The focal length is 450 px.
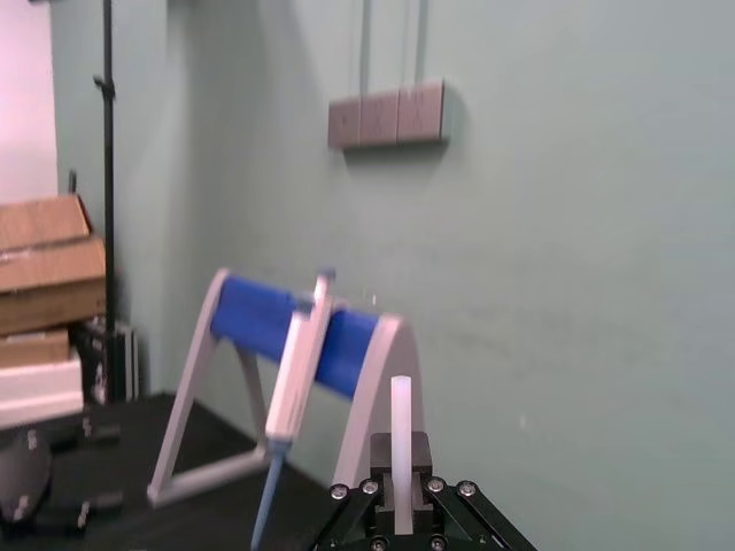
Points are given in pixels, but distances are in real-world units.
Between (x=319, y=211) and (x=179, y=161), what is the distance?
65.5 centimetres

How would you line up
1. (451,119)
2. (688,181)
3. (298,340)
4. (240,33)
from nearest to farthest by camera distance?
(298,340)
(688,181)
(451,119)
(240,33)

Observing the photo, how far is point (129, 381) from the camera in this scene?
5.294 ft

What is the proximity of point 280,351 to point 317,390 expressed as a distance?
0.563 meters

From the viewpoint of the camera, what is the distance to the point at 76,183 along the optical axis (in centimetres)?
206.6

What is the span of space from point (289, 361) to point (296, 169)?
0.712 meters

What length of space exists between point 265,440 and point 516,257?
454mm

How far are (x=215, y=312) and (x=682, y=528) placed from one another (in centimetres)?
63.4

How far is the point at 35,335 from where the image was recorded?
1535 mm

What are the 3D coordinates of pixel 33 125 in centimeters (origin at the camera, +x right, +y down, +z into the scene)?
(-164.4, -76.5, 217.9)

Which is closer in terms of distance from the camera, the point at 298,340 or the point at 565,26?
the point at 298,340

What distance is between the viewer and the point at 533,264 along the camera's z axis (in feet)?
2.185

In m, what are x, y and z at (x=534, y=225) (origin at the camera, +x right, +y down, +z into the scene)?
(0.238, -0.084, 0.661)

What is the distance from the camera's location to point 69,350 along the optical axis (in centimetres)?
164.7

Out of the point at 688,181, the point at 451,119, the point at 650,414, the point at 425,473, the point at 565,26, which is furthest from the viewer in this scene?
the point at 451,119

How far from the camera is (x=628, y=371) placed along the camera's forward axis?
0.589m

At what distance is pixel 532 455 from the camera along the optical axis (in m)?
0.683

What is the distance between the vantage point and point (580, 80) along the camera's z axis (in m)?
0.607

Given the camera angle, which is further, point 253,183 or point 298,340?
point 253,183

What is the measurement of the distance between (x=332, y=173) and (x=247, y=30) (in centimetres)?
47.9

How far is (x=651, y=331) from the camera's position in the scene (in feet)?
1.870

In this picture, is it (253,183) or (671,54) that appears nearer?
(671,54)

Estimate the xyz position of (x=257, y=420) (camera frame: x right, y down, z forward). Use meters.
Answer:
(-0.160, 0.194, 0.634)
